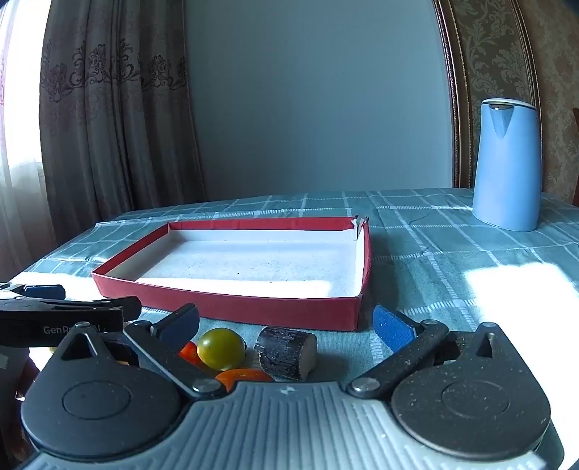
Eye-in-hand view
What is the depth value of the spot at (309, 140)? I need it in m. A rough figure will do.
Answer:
The z-distance from the camera to the spot at (309, 140) is 1.11 metres.
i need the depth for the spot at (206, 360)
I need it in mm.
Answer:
The distance from the camera to the spot at (206, 360) is 161 millimetres.
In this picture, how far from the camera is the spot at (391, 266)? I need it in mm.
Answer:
The depth of the spot at (391, 266) is 282 millimetres.
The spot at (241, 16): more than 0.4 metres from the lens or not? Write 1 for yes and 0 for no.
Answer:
1
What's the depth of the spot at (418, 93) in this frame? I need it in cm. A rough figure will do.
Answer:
The spot at (418, 93) sits 84 centimetres from the camera.
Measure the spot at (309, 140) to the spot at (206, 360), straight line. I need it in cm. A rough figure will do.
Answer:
The straight-line distance between the spot at (309, 140) and the spot at (206, 360) is 109 centimetres.
